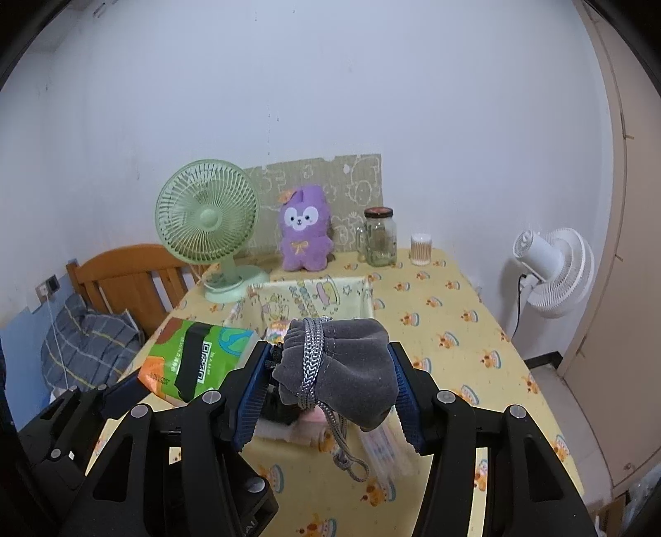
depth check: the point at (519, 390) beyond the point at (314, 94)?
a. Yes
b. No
b.
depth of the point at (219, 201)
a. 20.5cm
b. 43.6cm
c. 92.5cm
b.
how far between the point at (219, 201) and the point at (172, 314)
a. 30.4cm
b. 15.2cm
a.
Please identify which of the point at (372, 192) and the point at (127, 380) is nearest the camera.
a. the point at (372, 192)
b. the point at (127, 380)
b.
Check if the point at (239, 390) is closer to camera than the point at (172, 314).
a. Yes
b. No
a.
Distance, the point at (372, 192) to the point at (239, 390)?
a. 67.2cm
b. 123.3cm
a.
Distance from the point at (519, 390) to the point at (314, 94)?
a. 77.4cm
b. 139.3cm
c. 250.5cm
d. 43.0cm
a.
